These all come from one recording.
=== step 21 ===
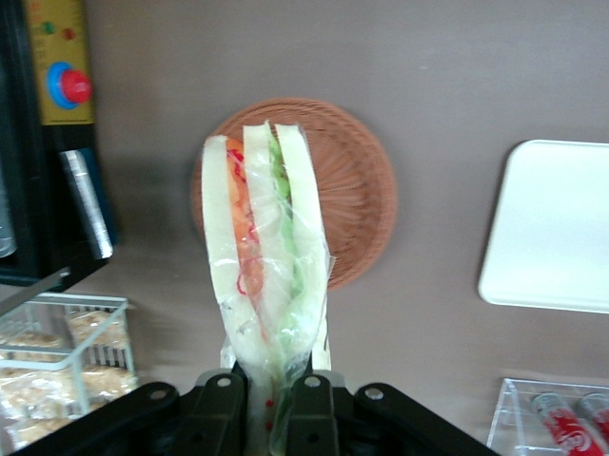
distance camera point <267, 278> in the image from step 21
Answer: 128 millimetres
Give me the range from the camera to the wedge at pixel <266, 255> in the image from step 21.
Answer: 129 millimetres
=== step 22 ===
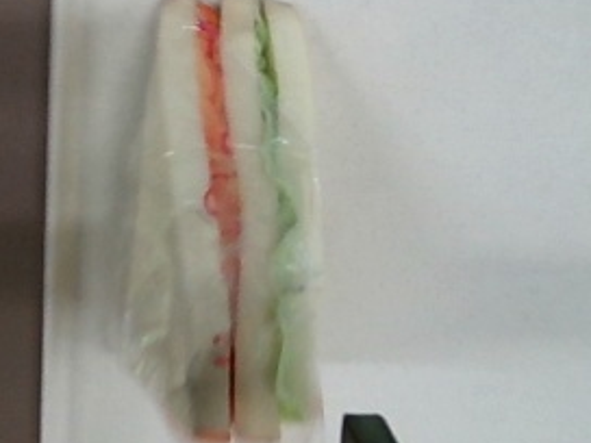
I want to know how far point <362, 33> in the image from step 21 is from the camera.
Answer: 498 millimetres
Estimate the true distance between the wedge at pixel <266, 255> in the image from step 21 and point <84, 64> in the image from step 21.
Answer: 562 millimetres
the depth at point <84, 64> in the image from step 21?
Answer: 528 millimetres
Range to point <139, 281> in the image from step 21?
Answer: 664 millimetres
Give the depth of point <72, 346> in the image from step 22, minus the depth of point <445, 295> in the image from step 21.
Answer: -284 millimetres
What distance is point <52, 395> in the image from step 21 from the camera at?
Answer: 626 millimetres
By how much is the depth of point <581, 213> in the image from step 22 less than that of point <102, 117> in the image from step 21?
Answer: 237 millimetres
